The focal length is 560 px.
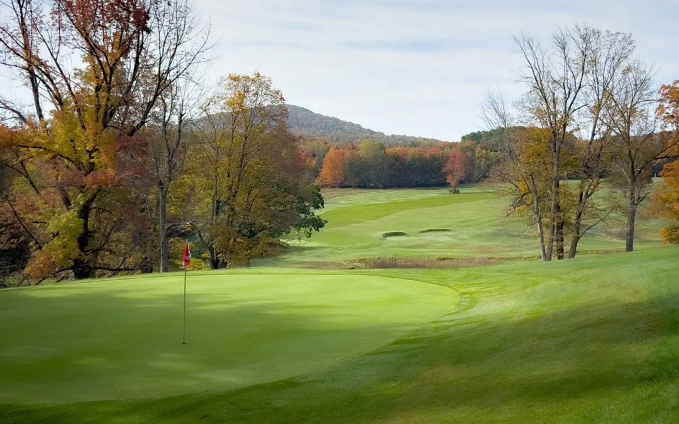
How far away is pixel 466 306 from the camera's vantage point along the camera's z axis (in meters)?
12.1

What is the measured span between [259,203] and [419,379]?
1170 inches

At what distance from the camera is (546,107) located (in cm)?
3156

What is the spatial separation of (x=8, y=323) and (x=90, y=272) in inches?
760

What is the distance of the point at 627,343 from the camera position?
248 inches

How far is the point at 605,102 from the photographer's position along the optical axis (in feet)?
104

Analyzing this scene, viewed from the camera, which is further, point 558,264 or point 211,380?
point 558,264

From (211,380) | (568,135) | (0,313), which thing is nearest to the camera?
(211,380)

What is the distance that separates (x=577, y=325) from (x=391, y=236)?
47.8 metres

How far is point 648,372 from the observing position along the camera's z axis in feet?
17.1

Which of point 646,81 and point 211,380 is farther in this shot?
point 646,81

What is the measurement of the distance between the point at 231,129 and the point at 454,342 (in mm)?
30065

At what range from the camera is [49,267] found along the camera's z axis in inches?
1039

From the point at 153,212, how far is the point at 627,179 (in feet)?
103

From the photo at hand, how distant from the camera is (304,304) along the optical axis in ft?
39.9

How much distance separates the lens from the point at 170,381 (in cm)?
749

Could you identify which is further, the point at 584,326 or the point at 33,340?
the point at 33,340

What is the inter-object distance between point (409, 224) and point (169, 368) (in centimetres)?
5458

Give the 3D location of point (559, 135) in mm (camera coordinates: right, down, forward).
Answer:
(12462, -4350, 31609)

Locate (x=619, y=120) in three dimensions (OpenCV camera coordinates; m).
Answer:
(16.29, -5.34, 32.41)

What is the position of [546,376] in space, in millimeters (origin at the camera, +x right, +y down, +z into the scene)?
(2200, 1749, 5918)

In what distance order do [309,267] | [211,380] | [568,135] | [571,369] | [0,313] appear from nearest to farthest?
[571,369] < [211,380] < [0,313] < [568,135] < [309,267]

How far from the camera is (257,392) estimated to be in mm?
6965
